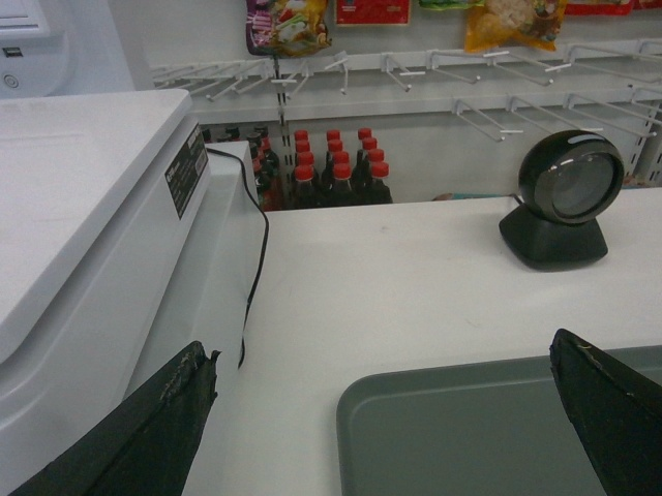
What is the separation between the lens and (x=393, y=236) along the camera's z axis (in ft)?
1.665

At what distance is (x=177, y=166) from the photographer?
0.902ft

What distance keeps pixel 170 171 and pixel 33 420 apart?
170 mm

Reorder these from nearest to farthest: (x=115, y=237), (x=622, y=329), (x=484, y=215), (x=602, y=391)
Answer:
(x=602, y=391) < (x=115, y=237) < (x=622, y=329) < (x=484, y=215)

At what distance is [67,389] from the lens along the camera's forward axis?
140 mm

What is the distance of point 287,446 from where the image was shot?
0.939 feet

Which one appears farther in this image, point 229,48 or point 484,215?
point 229,48

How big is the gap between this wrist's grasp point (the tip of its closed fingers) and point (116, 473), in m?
0.057

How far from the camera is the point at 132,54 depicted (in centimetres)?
42.1

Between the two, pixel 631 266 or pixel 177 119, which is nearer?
pixel 177 119

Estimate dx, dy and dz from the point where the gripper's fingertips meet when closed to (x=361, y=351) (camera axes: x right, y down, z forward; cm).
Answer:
(1.4, 6.2, 25.4)

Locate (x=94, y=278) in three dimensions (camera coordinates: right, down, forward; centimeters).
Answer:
(-9.4, 1.0, 16.2)

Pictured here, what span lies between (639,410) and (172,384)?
8.7cm

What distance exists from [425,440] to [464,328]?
0.125 m

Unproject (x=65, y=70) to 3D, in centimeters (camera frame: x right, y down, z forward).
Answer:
(-24.7, -16.8, 38.2)

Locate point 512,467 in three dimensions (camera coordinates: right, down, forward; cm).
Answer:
(11.6, 14.0, 26.5)

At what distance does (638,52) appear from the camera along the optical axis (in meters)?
0.896

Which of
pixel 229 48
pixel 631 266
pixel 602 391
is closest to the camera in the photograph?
pixel 602 391

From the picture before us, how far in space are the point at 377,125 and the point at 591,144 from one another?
65.0cm

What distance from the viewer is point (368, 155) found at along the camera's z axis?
80.8 cm

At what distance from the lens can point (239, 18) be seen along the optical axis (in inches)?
33.14

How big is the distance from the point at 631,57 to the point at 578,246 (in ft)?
2.521

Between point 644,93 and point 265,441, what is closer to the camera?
point 265,441

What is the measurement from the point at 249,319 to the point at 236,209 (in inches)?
4.14

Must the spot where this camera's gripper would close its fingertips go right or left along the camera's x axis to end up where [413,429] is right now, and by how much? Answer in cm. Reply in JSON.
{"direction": "right", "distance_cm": 4.7}

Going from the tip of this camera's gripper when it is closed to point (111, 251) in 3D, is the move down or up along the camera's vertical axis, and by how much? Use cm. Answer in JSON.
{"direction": "up", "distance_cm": 2.3}

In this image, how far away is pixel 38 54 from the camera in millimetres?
372
